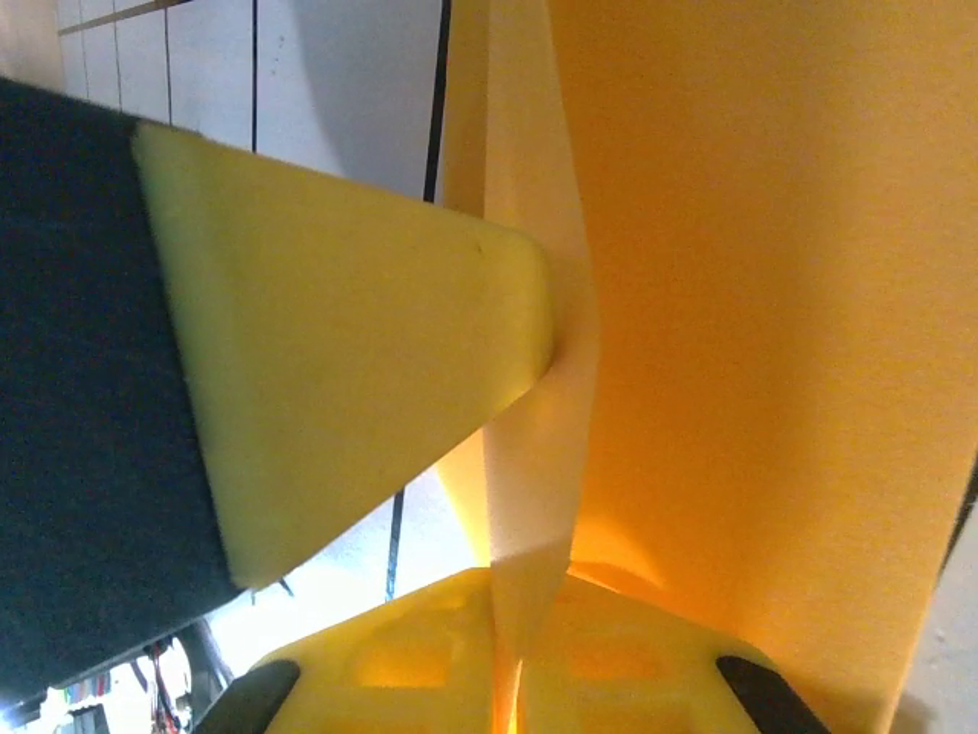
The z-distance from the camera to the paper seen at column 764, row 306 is 74 mm.
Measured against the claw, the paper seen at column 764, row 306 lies right.
